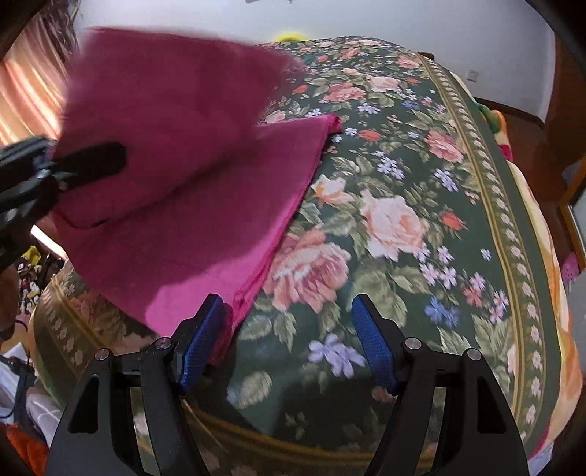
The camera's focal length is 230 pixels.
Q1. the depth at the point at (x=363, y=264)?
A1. The point at (x=363, y=264) sits about 0.13 metres away.

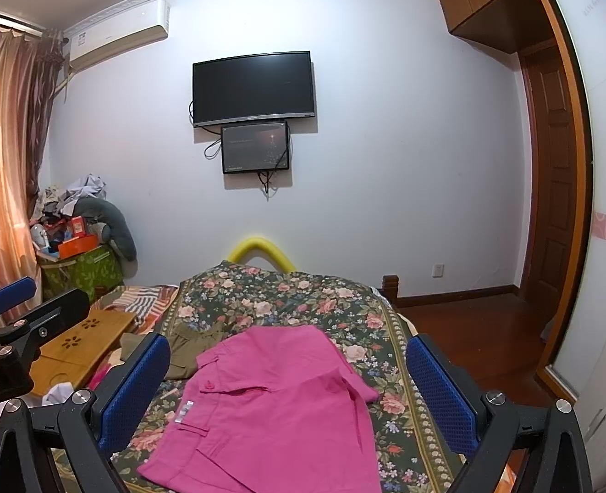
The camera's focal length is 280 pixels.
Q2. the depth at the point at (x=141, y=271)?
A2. The point at (x=141, y=271) sits about 1.80 metres away.

